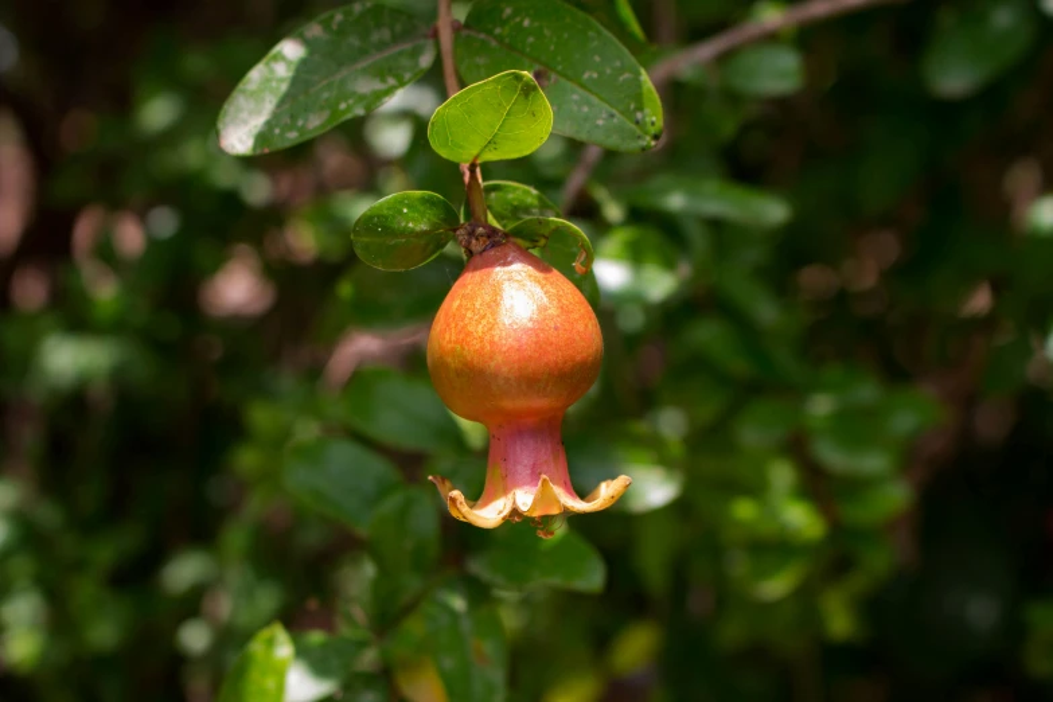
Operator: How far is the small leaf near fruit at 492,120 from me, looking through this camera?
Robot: The distance from the camera to the small leaf near fruit at 492,120 is 272 millimetres.
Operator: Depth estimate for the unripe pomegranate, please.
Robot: The z-distance from the camera to the unripe pomegranate is 263 millimetres.
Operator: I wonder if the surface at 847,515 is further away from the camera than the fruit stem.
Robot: yep
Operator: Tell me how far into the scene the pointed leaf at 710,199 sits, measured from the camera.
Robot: Seen from the camera, the pointed leaf at 710,199 lies at a depth of 393 millimetres.
